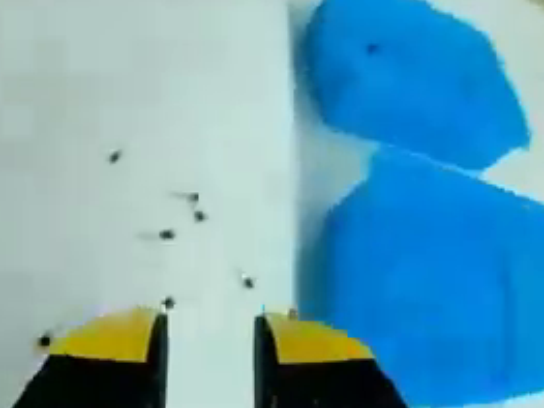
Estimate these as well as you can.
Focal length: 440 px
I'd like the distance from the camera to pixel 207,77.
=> Around 248 mm.
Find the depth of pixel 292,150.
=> It's about 254 mm away.
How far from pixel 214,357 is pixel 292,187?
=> Straight line: 102 mm.
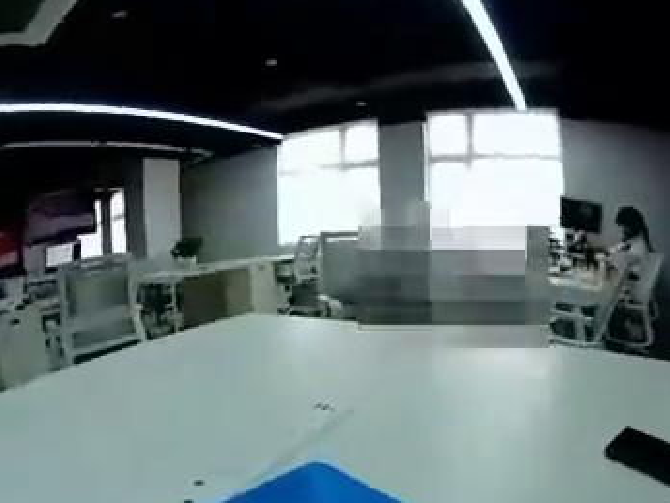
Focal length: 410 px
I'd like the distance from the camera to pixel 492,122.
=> Around 4441 mm.
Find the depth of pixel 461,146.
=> It's about 4626 mm away.
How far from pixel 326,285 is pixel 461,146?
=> Straight line: 3306 mm.
